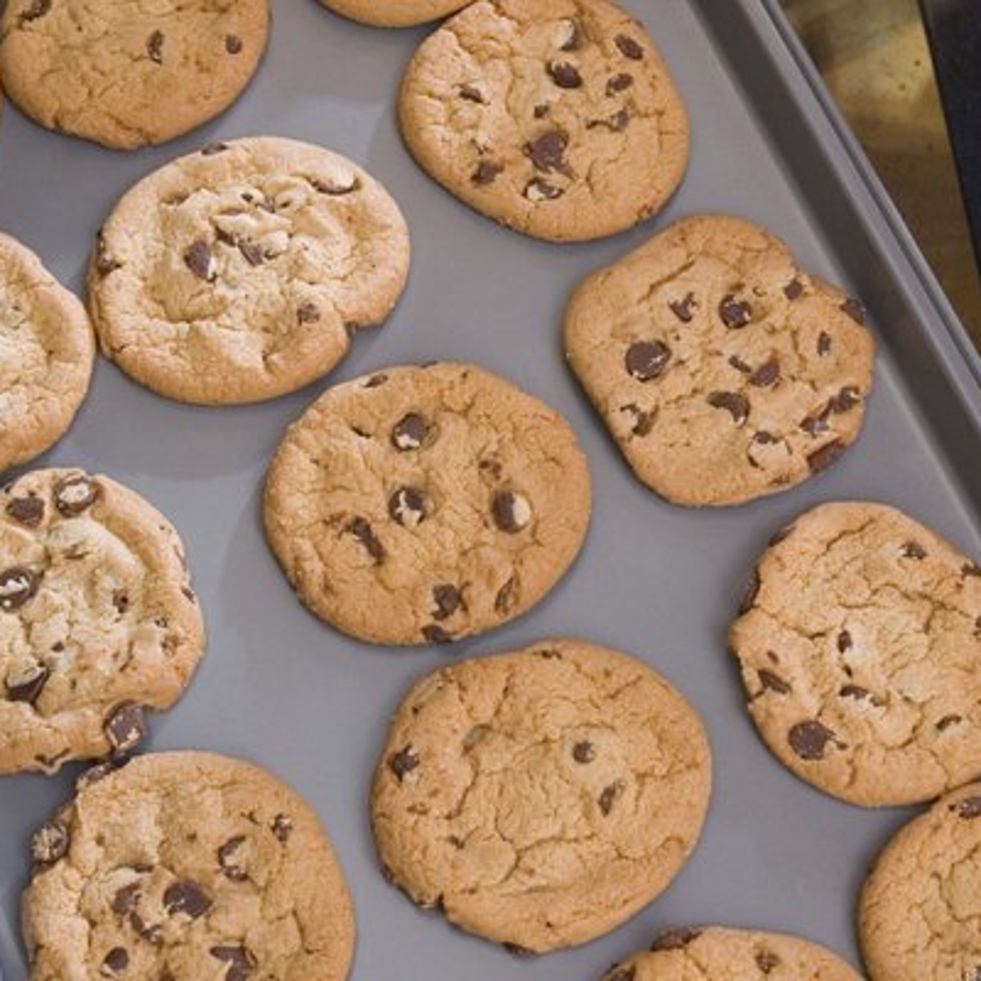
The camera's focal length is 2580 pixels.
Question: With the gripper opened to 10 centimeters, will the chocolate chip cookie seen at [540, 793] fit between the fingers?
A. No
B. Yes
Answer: B. Yes

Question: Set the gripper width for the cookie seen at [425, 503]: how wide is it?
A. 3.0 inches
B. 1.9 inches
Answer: A. 3.0 inches

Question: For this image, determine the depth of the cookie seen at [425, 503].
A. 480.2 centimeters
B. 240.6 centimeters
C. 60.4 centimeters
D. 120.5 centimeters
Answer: C. 60.4 centimeters

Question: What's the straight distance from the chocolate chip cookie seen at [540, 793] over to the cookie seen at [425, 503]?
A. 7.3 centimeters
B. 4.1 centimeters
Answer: A. 7.3 centimeters

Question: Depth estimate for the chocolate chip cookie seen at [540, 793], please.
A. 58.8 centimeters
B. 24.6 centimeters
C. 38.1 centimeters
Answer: A. 58.8 centimeters

